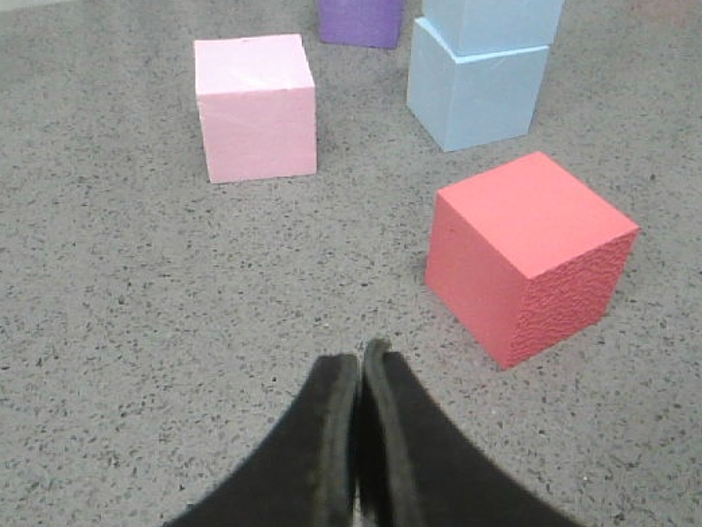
[request] how far away is the point at (x=379, y=359) from the camera in this shot
[reply] Its depth is about 11.7 centimeters.
[request] For this image, determine the depth of the point at (x=274, y=325).
[reply] It's 31.1 centimeters away.
[request] Find the real distance, not the image one, between the point at (x=379, y=359) and the point at (x=115, y=192).
[reply] About 30.0 centimeters.
[request] Tell me the distance from the camera to the point at (x=315, y=33).
[reply] Around 51.7 centimeters.
[request] The point at (x=581, y=229): more than 60 centimeters from the lens or not? Write 1 for yes and 0 for no.
[reply] 0
[request] Report the depth value at the point at (x=491, y=345).
[reply] Approximately 29.5 centimeters.
[request] Which of the point at (x=324, y=431) or the point at (x=115, y=192) is the shorter distance from the camera?
[reply] It looks like the point at (x=324, y=431) is nearer.
